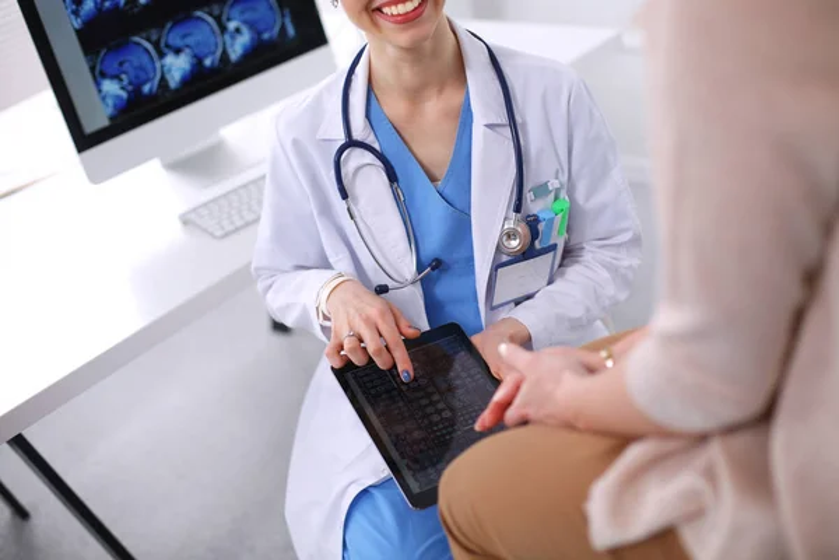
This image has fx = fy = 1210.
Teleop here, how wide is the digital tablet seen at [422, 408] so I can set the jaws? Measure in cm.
It measures about 19.5 centimeters.
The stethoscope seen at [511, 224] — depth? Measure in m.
Roughly 1.480 meters from the viewpoint.
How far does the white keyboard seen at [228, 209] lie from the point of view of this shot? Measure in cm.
The white keyboard seen at [228, 209] sits about 174.7 centimeters away.
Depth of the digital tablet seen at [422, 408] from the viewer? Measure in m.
I'd estimate 1.377 meters.
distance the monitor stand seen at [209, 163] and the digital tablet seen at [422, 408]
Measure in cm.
Roughly 71.4 centimeters in a straight line.
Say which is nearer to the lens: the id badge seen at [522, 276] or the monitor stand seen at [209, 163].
Closer: the id badge
